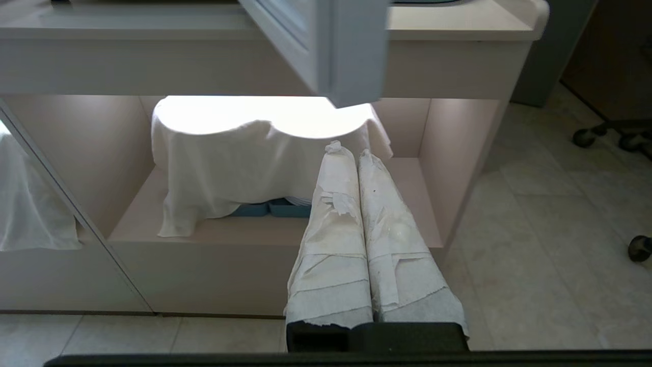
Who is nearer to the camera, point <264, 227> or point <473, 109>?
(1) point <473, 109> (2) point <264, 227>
1
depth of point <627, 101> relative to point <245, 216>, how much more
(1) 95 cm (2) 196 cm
1
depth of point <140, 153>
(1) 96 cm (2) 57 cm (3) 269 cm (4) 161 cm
1
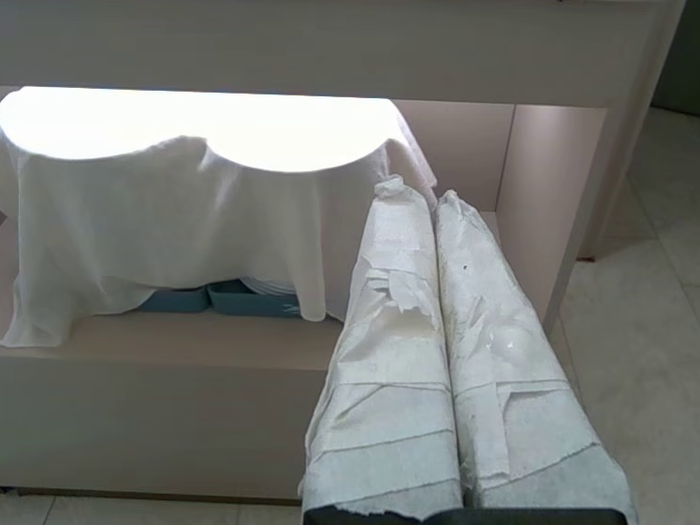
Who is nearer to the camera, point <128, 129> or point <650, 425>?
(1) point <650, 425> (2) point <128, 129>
2
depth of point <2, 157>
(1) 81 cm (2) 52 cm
1
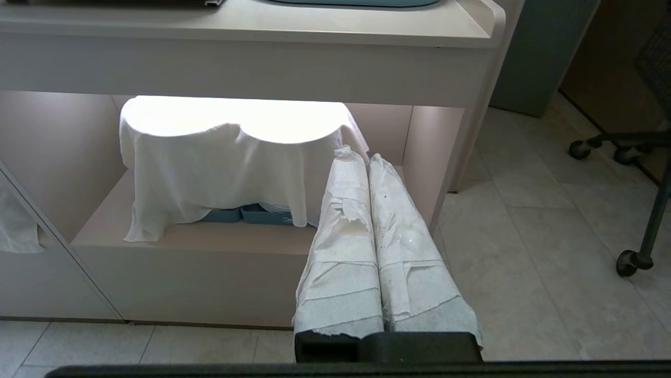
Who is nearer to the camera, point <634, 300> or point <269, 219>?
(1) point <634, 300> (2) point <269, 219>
2
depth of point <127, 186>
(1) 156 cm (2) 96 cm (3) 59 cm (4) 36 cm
2
